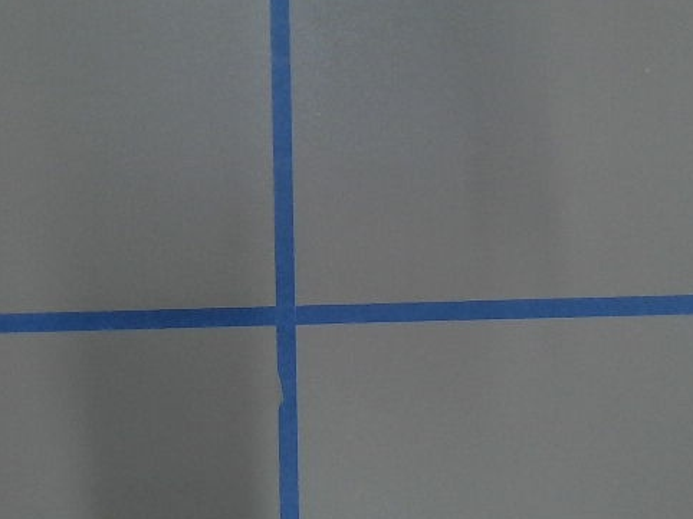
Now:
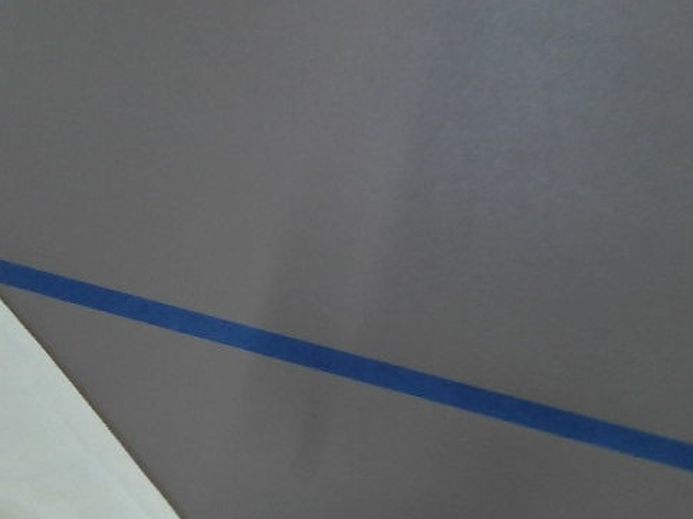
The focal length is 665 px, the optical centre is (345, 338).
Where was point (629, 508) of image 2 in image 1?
[135, 365]
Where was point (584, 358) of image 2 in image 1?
[78, 270]
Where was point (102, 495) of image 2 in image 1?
out of view
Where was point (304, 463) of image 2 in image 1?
out of view
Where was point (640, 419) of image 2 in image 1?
[127, 301]
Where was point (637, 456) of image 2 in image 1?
[131, 328]
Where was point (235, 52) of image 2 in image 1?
out of view
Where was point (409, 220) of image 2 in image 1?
out of view
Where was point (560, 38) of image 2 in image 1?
out of view
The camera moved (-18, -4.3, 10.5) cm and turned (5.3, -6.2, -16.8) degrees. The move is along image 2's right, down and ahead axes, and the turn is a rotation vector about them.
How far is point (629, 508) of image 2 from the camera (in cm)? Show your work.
In image 1: (135, 365)
Lens distortion: small
Corrected for the turn = (135, 365) rotated by (-5.3, 6.2, 16.8) degrees = (203, 374)
Shift in x = 203 − 629 = -426 px
Pixels from centre = 203 − 345 = -142 px
Depth = (focal length × move right − pixels from centre × move ahead) / shift = (665 × (-18) − (-142) × 10.5) / (-426) = (-11970 − (-1491)) / (-426) = -10479 / (-426) = 24.6 cm
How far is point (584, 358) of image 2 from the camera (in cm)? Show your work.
In image 1: (78, 270)
Lens distortion: small
Corrected for the turn = (78, 270) rotated by (-5.3, 6.2, 16.8) degrees = (180, 272)
Shift in x = 180 − 584 = -404 px
Pixels from centre = 180 − 345 = -165 px
Depth = (focal length × move right − pixels from centre × move ahead) / shift = (665 × (-18) − (-165) × 10.5) / (-404) = (-11970 − (-1732.5)) / (-404) = -10237.5 / (-404) = 25.3 cm
